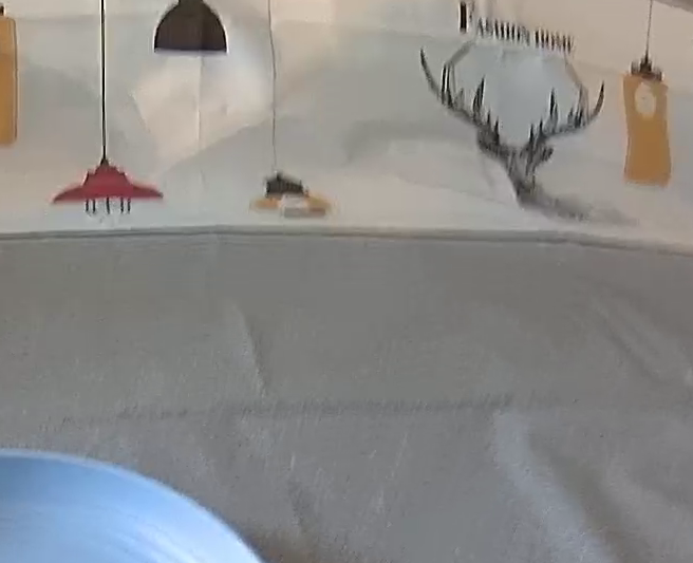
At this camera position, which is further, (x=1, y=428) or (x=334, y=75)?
(x=334, y=75)

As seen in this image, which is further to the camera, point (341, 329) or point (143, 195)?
point (143, 195)

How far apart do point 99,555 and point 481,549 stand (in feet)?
0.513

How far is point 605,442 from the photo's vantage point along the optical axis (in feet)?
1.323

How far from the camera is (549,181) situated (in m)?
0.731

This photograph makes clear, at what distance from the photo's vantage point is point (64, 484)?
275 millimetres

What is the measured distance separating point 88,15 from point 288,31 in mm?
162

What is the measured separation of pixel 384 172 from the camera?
673 millimetres

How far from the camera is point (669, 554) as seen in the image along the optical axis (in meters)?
0.333

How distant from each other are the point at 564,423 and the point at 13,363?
0.291 meters

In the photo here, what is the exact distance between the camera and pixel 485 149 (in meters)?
0.720

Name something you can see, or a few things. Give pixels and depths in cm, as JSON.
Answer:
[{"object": "printed backrest", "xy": [149, 96], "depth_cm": 61.8}, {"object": "grey cloth", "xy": [466, 413], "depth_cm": 40.4}]

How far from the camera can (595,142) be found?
2.461 ft

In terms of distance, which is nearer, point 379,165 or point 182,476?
point 182,476

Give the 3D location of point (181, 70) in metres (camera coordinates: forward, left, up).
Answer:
(0.622, 0.124, 0.174)

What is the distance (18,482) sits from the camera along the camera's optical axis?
0.272 m

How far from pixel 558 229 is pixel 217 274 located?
1.035ft

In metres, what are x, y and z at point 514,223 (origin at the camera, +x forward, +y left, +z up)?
(0.653, -0.141, 0.052)
